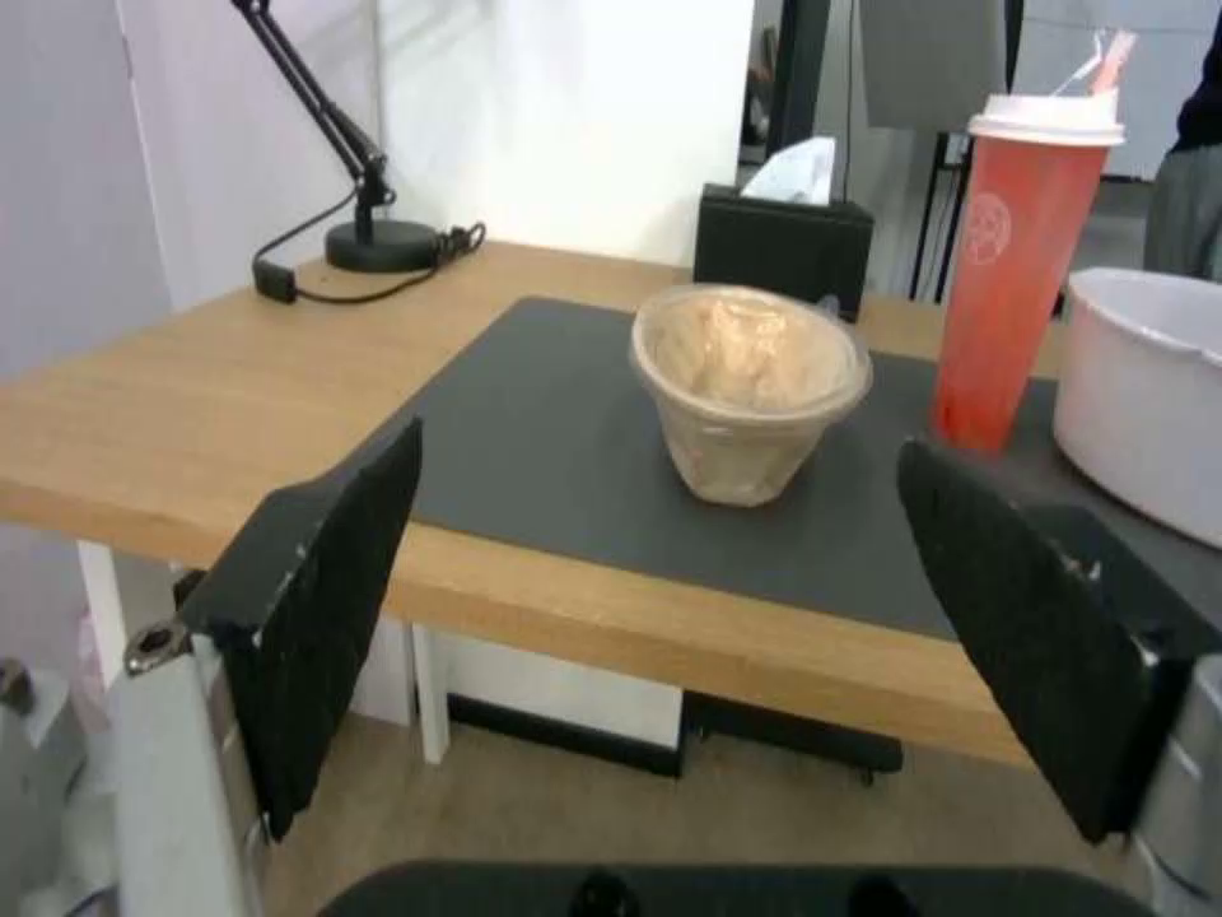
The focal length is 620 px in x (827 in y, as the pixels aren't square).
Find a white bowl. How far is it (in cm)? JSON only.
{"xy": [749, 371], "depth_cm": 47.0}
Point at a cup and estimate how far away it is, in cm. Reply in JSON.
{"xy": [1041, 144], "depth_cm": 39.2}
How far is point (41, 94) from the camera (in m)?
0.803
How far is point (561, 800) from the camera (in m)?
1.166
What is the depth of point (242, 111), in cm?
92.8
